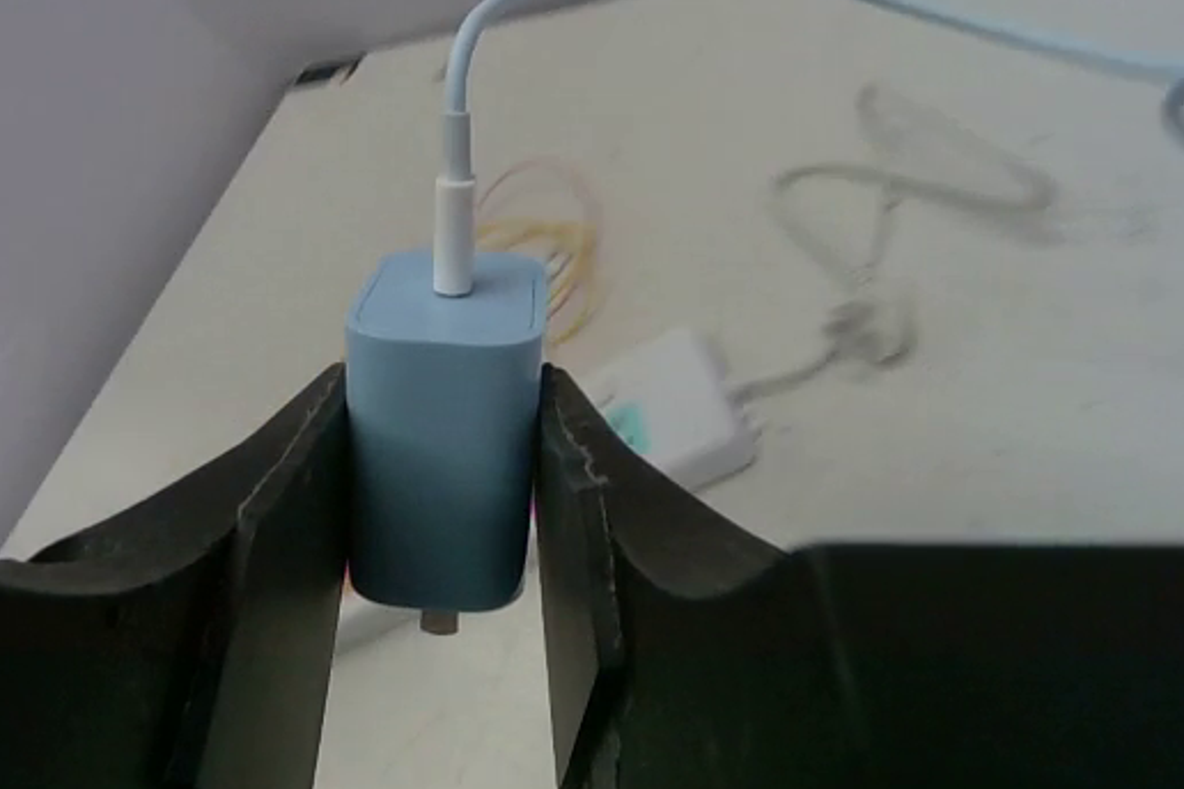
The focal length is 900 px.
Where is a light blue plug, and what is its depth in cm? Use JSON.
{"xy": [444, 379], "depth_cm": 12.0}
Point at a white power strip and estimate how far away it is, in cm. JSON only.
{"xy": [661, 395], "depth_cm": 46.0}
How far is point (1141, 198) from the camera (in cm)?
40.6
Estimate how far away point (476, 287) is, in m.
0.14
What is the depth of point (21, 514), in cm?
88.4
